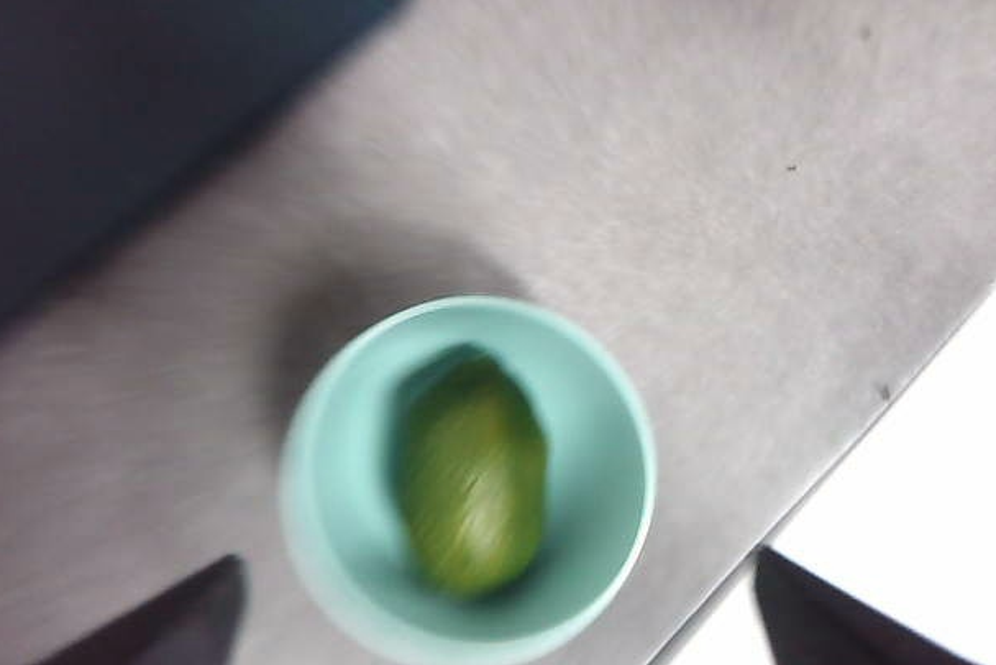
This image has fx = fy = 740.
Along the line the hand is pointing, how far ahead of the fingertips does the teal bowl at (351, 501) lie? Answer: 13.6 cm
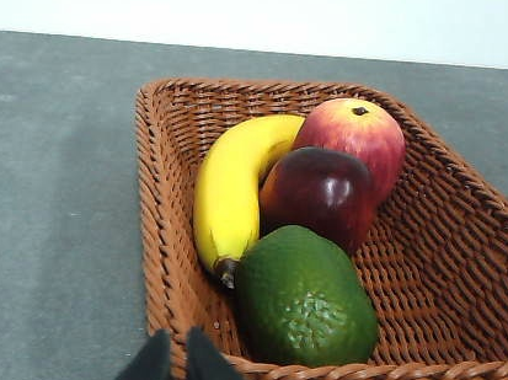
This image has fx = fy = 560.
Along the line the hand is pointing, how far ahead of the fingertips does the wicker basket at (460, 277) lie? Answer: 16.3 cm
